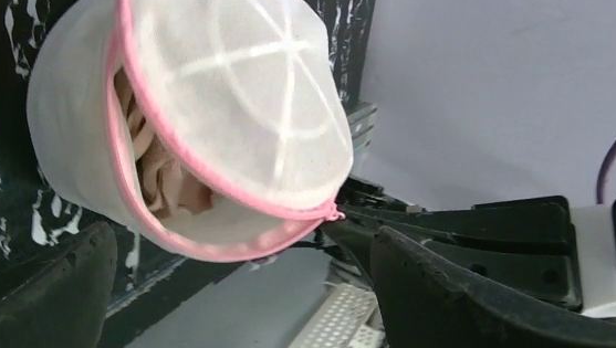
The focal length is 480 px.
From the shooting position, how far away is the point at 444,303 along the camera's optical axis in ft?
0.321

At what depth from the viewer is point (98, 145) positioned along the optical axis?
0.653 feet

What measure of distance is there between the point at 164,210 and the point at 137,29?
0.275 ft

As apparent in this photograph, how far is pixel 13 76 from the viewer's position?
9.63 inches

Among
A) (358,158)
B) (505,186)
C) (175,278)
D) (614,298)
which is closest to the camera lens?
(614,298)

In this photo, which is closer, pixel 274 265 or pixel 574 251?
pixel 574 251

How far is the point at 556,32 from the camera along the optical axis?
0.636 meters

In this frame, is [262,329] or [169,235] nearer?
[169,235]

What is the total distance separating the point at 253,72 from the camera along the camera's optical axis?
8.25 inches

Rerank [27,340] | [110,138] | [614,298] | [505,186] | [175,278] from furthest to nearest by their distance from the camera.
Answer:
[505,186]
[175,278]
[614,298]
[110,138]
[27,340]

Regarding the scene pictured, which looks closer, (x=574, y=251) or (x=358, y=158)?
(x=574, y=251)

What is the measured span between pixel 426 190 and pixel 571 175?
19.7 cm

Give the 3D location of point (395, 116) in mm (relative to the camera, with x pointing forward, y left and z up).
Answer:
(776, -135, 91)

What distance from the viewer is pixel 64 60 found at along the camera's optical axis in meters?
0.212

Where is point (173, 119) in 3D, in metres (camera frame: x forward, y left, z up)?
(0.186, 0.054, 0.022)

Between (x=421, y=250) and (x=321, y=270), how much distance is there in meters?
0.725

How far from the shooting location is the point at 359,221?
0.837 feet

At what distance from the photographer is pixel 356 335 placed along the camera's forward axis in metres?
0.832

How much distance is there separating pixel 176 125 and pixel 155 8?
4.8cm

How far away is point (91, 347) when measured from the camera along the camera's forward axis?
0.396 ft

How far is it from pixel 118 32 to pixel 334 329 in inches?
28.96

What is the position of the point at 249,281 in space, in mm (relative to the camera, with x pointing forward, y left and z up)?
(595, 74, -134)

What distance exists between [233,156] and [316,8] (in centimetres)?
37.5
